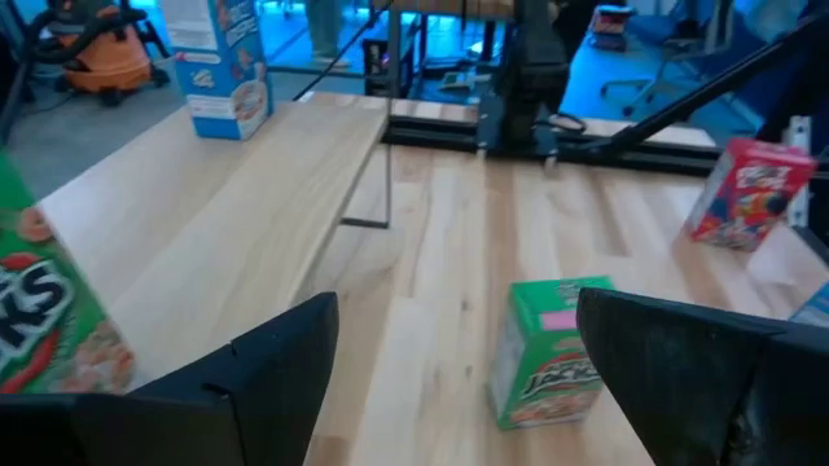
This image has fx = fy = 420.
The red box at pixel [764, 170] — depth? 45.1 cm
What is the longest measurement of the red box at pixel [764, 170]? 12.7 cm
camera to the green cereal box at pixel [545, 382] distance pls 28.7 cm
